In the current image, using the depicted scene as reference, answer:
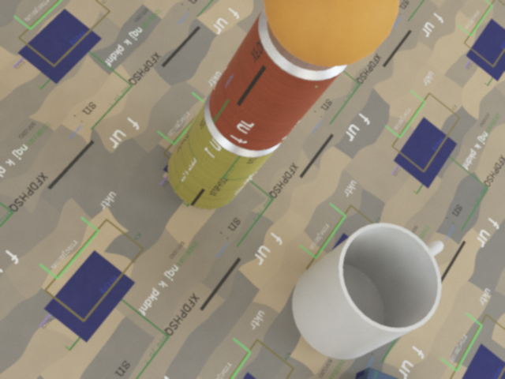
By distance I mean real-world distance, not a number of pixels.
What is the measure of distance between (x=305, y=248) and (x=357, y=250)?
2.04 inches

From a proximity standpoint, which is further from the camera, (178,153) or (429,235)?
(429,235)

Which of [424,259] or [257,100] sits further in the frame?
[424,259]

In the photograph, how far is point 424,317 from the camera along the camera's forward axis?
2.423ft

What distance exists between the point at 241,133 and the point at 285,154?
0.182 m

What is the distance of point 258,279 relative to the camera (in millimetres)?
809

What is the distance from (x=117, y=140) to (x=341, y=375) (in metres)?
0.275

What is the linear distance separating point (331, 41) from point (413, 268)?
0.932ft

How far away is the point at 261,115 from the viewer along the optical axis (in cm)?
65.7

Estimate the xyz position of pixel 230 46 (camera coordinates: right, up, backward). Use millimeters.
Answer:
(-20, 133, -887)

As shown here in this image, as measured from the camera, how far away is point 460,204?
0.906 meters

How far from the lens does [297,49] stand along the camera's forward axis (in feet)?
1.868

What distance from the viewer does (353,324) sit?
73.0 centimetres

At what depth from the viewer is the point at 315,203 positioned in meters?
0.855

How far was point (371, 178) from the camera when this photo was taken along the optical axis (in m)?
0.884

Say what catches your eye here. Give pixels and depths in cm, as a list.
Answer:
- can (265,91): 63.1 cm

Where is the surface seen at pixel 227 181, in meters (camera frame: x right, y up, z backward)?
(-0.020, 0.007, -0.756)

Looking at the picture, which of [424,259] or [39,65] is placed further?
[39,65]
